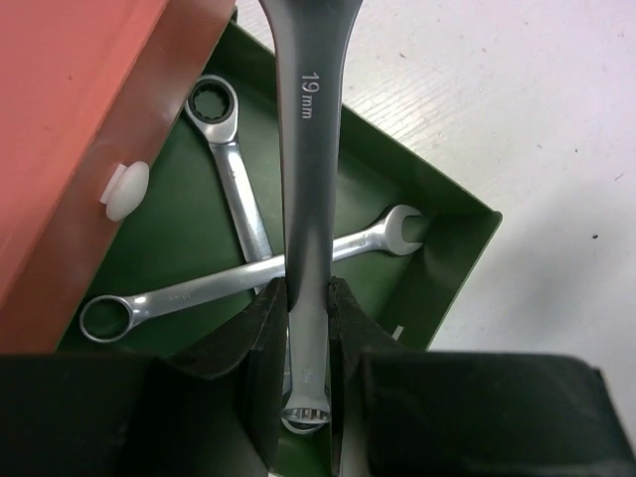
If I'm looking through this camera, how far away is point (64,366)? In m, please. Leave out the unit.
0.034
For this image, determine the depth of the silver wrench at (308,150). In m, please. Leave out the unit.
0.106
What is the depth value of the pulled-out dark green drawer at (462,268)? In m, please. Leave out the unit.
0.217
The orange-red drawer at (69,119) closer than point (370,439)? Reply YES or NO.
NO
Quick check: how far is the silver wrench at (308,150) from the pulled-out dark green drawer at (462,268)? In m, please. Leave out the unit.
0.144
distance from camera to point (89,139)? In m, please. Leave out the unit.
0.096
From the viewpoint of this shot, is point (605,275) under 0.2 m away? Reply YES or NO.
NO
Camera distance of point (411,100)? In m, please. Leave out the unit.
0.274
